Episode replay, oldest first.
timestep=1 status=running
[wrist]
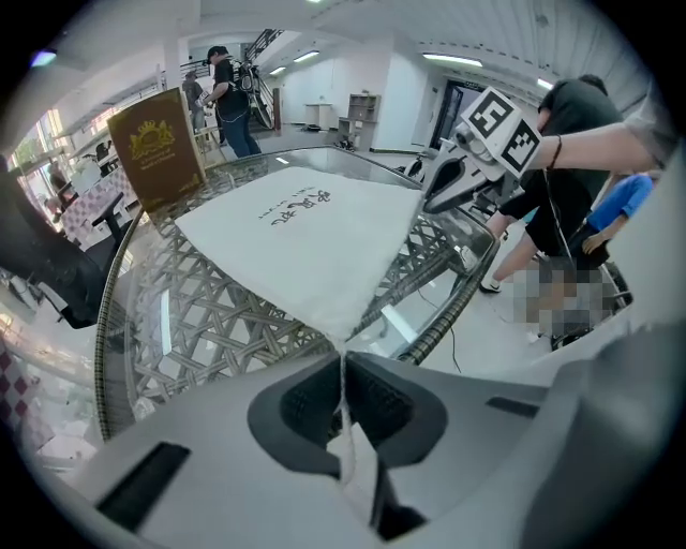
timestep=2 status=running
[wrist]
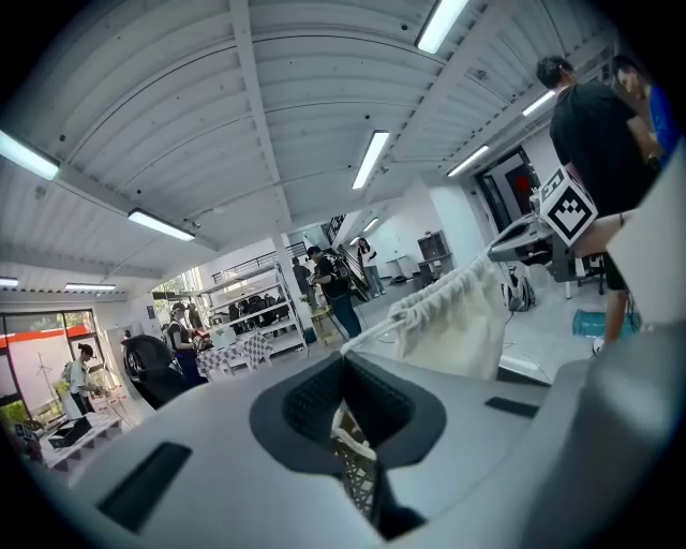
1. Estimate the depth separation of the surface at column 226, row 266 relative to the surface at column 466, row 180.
171.5 centimetres
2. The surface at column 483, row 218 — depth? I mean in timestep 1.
181.4 centimetres
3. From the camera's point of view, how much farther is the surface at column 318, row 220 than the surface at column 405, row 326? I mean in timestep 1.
3.3 centimetres
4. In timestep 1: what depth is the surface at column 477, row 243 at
23.0 centimetres
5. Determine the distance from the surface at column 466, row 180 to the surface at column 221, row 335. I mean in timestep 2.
682.9 centimetres
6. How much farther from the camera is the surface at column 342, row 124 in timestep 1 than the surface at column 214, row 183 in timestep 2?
143.8 centimetres
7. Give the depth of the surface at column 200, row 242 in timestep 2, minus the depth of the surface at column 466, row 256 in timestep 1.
240.4 centimetres
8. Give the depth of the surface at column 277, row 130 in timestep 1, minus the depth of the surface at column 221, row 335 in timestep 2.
193.8 centimetres
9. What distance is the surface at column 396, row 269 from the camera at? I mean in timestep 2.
522.8 centimetres
